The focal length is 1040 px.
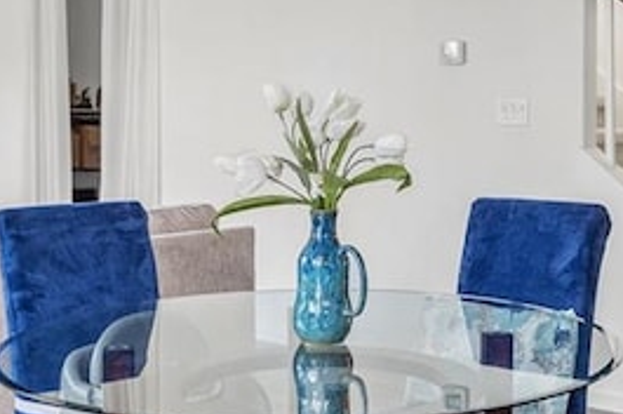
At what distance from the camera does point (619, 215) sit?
3965mm

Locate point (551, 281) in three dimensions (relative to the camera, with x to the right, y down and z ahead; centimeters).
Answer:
(60, 18, 258)

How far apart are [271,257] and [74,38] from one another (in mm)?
3821

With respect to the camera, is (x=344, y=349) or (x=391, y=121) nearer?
(x=344, y=349)

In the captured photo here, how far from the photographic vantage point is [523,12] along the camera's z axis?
4.15m

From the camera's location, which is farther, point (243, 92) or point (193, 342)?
point (243, 92)

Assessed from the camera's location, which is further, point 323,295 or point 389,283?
point 389,283

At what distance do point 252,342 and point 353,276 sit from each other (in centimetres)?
27

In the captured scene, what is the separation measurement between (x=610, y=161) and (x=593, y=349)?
2.11 m

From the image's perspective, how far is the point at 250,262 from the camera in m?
3.71

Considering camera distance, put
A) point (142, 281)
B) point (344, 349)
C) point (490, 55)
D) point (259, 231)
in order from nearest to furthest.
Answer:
point (344, 349), point (142, 281), point (490, 55), point (259, 231)

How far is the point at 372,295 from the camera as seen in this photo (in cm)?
270

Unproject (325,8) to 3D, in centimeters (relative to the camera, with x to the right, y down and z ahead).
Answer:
(7, -94, 487)

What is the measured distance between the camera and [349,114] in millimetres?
2087

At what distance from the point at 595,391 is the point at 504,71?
1347mm

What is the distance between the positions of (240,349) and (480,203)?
0.97 m

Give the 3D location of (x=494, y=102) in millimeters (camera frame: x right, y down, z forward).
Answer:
(765, -436, 4274)

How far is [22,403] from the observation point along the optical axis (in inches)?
94.7

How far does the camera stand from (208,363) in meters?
1.98

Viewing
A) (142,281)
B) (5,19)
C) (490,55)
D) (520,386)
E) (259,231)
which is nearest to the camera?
(520,386)

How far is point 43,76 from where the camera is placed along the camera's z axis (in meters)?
6.54

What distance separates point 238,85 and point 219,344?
3.29m

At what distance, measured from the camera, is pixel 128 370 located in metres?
1.93
